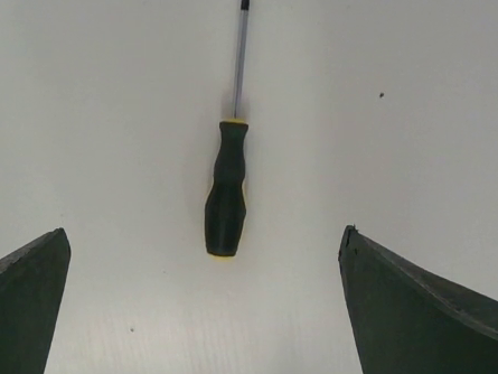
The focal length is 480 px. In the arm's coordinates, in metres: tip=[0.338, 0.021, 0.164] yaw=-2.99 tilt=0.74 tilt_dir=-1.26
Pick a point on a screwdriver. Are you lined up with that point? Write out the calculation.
Screwdriver: pixel (225, 211)
Where the gripper would land if lowered straight down: (236, 175)
Error right in the image ~ -0.006 m
Error up in the image ~ -0.021 m
Image right, in the arm's axes = (cos(yaw), sin(yaw)) = (cos(-2.99), sin(-2.99)) = (-0.989, -0.151)
Image up, in the arm's axes = (-sin(yaw), cos(yaw)) = (0.151, -0.989)
Move = error right * image right + error up * image up = -0.006 * (-0.989, -0.151) + (-0.021) * (0.151, -0.989) = (0.003, 0.022) m
Target = tip + move = (0.338, 0.021) + (0.003, 0.022) = (0.341, 0.043) m
Length of the move = sqrt(0.003**2 + 0.022**2) = 0.022 m
Lined up (within 0.02 m)? 0.022 >= 0.02, so no
